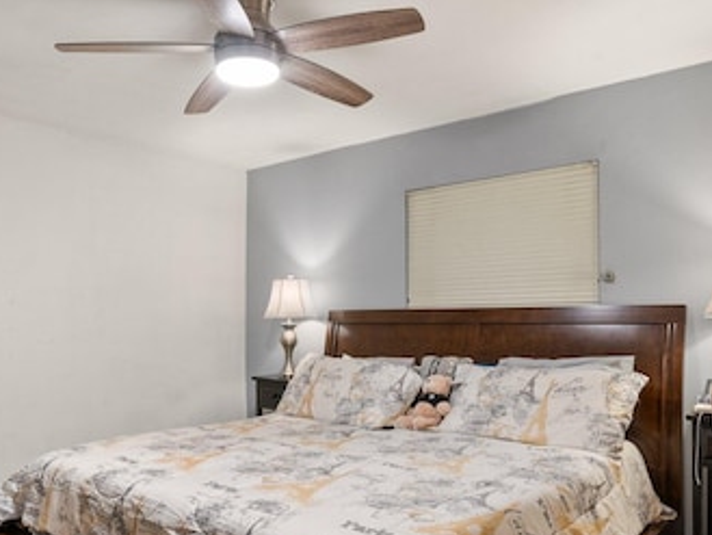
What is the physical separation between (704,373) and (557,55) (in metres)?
1.60

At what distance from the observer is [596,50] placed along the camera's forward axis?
303 cm

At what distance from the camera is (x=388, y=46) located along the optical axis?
291cm

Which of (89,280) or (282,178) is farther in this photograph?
(282,178)

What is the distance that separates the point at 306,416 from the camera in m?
3.53

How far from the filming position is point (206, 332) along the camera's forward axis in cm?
473

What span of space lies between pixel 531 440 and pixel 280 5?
6.60 feet

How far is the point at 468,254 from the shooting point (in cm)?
388

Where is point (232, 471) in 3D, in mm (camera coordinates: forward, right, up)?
(2265, -441, -728)

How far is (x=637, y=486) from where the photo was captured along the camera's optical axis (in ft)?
8.87

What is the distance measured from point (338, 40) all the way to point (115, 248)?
8.13ft

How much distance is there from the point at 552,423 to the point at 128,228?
2.90 metres

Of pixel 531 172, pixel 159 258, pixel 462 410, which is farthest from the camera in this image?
pixel 159 258

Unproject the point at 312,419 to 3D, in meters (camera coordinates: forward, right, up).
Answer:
(3.47, -0.24, -0.82)

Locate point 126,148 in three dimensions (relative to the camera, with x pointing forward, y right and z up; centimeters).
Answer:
(430, -149, 75)

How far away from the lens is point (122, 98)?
11.5 ft

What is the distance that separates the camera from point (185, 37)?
2798 millimetres

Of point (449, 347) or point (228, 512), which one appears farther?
point (449, 347)

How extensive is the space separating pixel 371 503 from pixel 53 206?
2.91 m

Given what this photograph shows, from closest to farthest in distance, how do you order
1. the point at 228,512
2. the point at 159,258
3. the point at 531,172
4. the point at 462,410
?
the point at 228,512
the point at 462,410
the point at 531,172
the point at 159,258

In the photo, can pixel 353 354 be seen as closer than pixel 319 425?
No

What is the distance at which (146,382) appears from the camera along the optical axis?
14.1 ft

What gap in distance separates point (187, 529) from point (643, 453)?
2233 mm
